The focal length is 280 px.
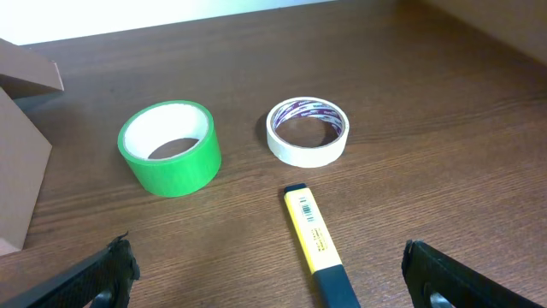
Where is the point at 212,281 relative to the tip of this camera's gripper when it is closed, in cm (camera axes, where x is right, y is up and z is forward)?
(-4.6, -6.6, 12.2)

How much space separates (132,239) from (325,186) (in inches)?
7.25

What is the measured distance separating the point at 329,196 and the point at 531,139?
256 millimetres

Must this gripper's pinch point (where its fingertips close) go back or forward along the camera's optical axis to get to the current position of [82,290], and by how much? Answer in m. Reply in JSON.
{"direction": "back", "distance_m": 0.026}

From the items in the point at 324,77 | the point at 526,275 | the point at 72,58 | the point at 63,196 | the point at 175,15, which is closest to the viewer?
the point at 526,275

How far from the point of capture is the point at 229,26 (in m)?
0.53

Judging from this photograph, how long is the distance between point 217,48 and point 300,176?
0.30 m

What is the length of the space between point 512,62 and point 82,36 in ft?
2.43

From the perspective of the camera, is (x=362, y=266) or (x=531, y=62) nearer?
(x=362, y=266)

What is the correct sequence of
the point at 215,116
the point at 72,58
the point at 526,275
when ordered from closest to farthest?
the point at 526,275, the point at 215,116, the point at 72,58

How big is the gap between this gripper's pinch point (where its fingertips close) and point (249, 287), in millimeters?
138

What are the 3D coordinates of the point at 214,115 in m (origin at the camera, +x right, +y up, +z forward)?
(-0.071, 0.047, 0.352)

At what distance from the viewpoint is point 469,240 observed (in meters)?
0.24

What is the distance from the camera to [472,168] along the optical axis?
289mm

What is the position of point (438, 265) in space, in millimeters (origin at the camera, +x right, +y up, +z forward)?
(46, -31, 76)

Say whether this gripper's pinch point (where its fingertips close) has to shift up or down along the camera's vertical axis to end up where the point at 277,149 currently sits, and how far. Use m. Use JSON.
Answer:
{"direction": "up", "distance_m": 0.039}

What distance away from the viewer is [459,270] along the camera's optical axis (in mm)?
71

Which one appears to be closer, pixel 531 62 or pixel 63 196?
pixel 63 196

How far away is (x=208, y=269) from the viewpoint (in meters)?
0.22

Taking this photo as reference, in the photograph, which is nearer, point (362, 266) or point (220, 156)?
point (362, 266)

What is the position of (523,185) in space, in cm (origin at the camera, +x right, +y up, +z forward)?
(25.2, -3.2, 27.5)

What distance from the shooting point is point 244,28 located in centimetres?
52.3

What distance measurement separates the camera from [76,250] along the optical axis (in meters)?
0.23

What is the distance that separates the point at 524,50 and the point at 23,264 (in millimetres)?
712

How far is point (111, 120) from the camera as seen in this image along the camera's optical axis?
0.35m

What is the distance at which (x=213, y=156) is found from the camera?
26.9cm

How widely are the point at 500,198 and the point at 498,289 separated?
265mm
